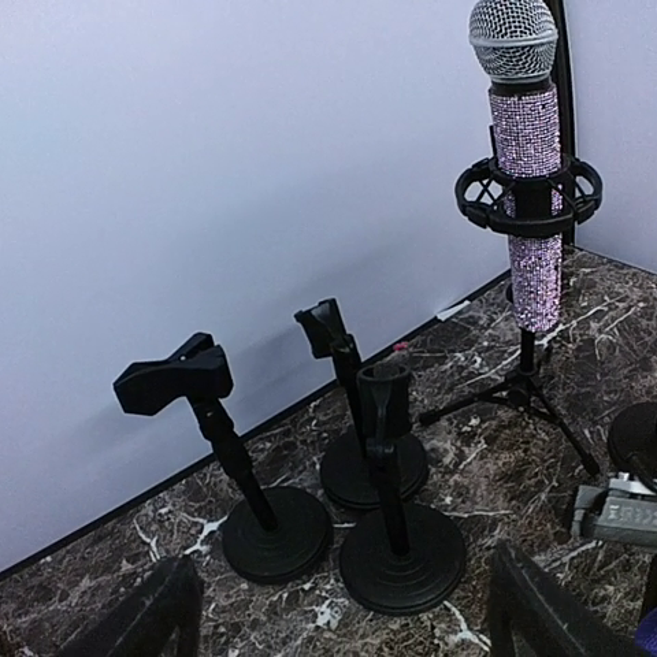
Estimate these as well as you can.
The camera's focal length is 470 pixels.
In terms of the image's left and right, which way does the sparkly silver microphone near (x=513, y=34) go to reach the black stand near (x=277, y=530)?
1. right
2. left
Answer: 2
The gripper should steer clear of the sparkly silver microphone. Does that mean moving down or up in the image?
1. down
2. up
Answer: 1
Looking at the frame, which way is the black stand near (x=277, y=530) from the sparkly silver microphone, up or down?
1. down
2. up
Answer: 1
Relative to the black stand near (x=277, y=530), is the sparkly silver microphone closer to or farther from the camera?
1. farther
2. closer
Answer: 2
